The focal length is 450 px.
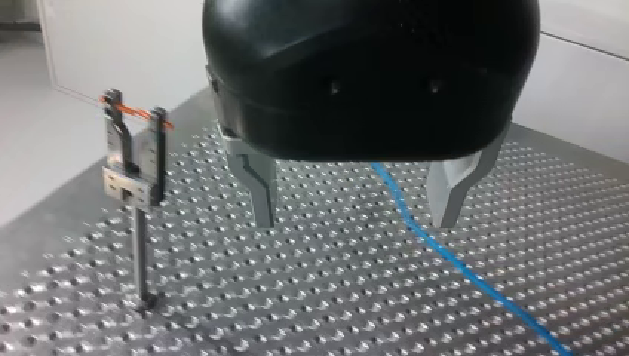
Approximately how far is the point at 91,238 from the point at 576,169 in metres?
0.599

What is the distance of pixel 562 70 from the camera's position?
103.8 centimetres

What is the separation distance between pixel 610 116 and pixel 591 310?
81.1 centimetres

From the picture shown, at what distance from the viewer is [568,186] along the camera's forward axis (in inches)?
23.06

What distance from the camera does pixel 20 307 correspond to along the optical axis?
308 millimetres

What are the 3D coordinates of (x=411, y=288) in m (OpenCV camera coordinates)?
(0.081, 0.085, 0.397)

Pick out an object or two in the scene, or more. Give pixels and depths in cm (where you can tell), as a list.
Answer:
- clip post (135, 168): 25.5 cm
- blue cable (445, 257)

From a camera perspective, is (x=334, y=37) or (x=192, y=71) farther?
(x=192, y=71)

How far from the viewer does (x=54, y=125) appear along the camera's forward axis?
59.58 inches

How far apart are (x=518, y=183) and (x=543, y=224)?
7.4cm

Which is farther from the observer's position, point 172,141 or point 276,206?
point 172,141

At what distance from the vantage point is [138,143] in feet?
1.536

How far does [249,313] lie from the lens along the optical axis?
13.51 inches

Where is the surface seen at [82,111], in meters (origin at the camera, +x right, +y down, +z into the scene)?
(-0.837, -0.282, 1.597)

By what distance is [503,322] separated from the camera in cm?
38.9

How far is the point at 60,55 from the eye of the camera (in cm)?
155.6

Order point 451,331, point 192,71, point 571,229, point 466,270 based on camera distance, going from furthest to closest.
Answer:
point 192,71 → point 571,229 → point 466,270 → point 451,331

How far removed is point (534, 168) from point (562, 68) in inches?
22.44
